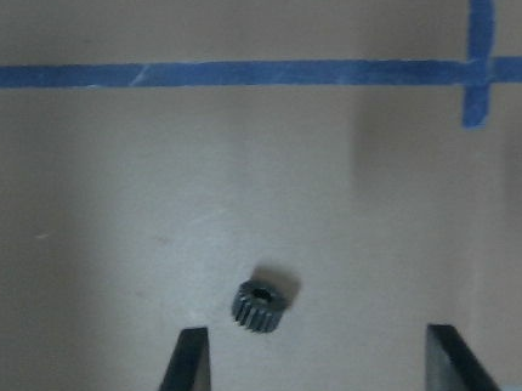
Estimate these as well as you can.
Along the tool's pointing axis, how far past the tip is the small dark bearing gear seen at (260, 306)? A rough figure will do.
3 inches.
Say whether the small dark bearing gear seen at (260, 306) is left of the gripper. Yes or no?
Yes.
